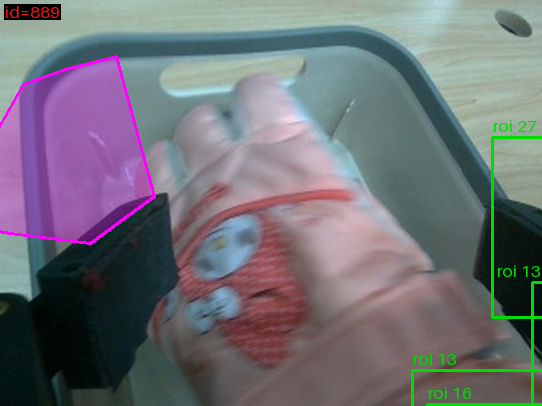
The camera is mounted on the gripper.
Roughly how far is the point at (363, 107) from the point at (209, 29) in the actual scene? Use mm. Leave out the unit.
160
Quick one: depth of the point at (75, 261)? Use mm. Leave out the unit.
64
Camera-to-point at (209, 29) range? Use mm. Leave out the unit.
318
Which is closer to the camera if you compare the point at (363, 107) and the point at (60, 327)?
point at (60, 327)
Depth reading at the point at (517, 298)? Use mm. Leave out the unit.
74
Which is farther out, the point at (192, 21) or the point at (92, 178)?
point at (192, 21)
